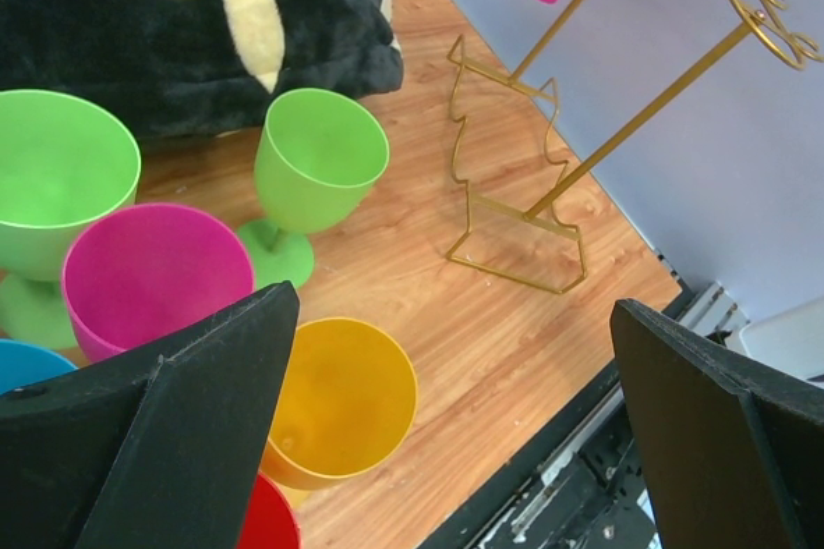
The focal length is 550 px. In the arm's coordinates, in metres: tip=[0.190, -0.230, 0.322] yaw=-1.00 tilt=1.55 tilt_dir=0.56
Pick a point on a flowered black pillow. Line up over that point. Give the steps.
Flowered black pillow: pixel (174, 13)
Where the gripper would land: (241, 516)
Gap right in the picture ≈ -0.138 m
Gap up in the picture ≈ 0.237 m
Picture right, in the arm's axes = (cos(yaw), sin(yaw)) = (cos(-1.00), sin(-1.00)) = (0.540, -0.841)
Picture up, in the arm's axes = (-sin(yaw), cos(yaw)) = (0.841, 0.540)
Move = gap right * picture right + gap up * picture up = -0.138 * (0.540, -0.841) + 0.237 * (0.841, 0.540) = (0.125, 0.244) m
New position = tip + move = (0.190, -0.230) + (0.125, 0.244) = (0.315, 0.014) m
Length of the move = sqrt(0.125^2 + 0.244^2) = 0.274 m
Already lined up (within 0.02 m)? 0.274 >= 0.02, so no
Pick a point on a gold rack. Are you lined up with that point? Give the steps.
Gold rack: pixel (795, 48)
Where the gripper would land: (241, 516)
Gap right in the picture ≈ 0.269 m
Gap up in the picture ≈ 0.294 m
Picture right, in the arm's axes = (cos(yaw), sin(yaw)) = (cos(-1.00), sin(-1.00)) = (0.540, -0.841)
Picture up, in the arm's axes = (-sin(yaw), cos(yaw)) = (0.841, 0.540)
Move = gap right * picture right + gap up * picture up = 0.269 * (0.540, -0.841) + 0.294 * (0.841, 0.540) = (0.393, -0.067) m
New position = tip + move = (0.190, -0.230) + (0.393, -0.067) = (0.583, -0.297) m
Length of the move = sqrt(0.393^2 + (-0.067)^2) = 0.399 m
Lined up (within 0.02 m)? 0.399 >= 0.02, so no
